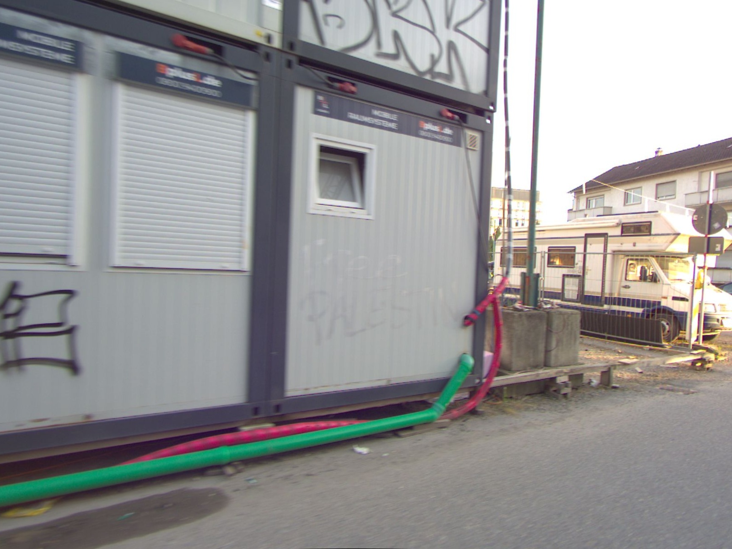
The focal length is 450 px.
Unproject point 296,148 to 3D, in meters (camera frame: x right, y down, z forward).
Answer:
(-0.57, -0.99, 3.67)

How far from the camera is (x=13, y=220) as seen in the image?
2.67m

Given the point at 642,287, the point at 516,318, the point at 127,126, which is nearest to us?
the point at 127,126

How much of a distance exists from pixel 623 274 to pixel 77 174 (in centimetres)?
1216

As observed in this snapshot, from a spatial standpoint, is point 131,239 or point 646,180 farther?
point 646,180

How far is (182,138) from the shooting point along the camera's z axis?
3.18 meters

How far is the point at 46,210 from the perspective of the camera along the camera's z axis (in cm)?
276

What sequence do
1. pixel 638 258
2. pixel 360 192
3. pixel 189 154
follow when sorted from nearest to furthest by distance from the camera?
pixel 189 154, pixel 360 192, pixel 638 258

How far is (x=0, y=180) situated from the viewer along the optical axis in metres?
2.64

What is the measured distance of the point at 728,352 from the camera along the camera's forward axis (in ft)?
30.0

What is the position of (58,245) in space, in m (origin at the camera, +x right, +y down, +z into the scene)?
(-1.95, -0.17, 2.82)

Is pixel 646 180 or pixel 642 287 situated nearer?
pixel 642 287

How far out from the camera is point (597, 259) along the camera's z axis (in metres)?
12.0

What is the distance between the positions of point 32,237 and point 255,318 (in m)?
1.51

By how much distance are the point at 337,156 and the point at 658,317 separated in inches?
393

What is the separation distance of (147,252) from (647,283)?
11505 mm

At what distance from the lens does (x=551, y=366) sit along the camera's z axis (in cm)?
569

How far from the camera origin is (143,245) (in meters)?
3.07

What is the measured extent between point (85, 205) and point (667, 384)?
7486 millimetres

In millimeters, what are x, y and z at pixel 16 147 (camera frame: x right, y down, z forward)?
(-2097, -729, 2660)

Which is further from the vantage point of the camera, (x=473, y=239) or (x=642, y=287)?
(x=642, y=287)

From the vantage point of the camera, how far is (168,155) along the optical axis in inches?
123

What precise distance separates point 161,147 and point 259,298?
4.09ft
